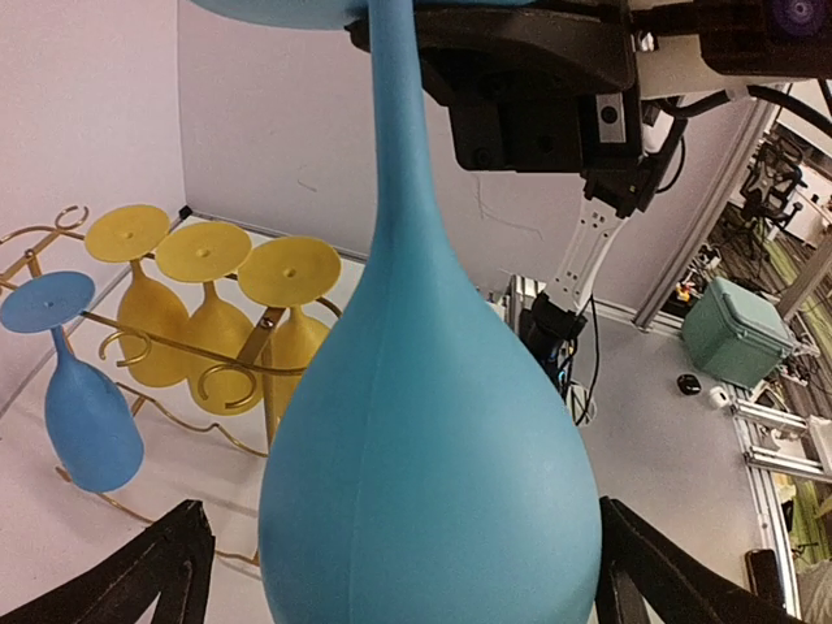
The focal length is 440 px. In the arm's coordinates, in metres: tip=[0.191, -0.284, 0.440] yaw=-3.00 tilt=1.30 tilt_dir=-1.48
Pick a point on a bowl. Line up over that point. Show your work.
Bowl: pixel (429, 429)
Where the gripper would land: (403, 534)
Gap right in the picture ≈ -0.003 m
Gap up in the picture ≈ 0.002 m
Picture right, in the arm's axes = (cos(yaw), sin(yaw)) = (cos(-3.00), sin(-3.00)) = (-0.990, -0.141)
Picture up, in the arm's axes = (-sin(yaw), cos(yaw)) = (0.141, -0.990)
Move = gap right * picture right + gap up * picture up = -0.003 * (-0.990, -0.141) + 0.002 * (0.141, -0.990) = (0.003, -0.002) m
Goal = tip + move = (0.191, -0.284) + (0.003, -0.002) = (0.194, -0.286) m
Length of the move = sqrt(0.003^2 + (-0.002)^2) = 0.004 m
Lined up already (within 0.02 m)? 0.004 < 0.02, so yes
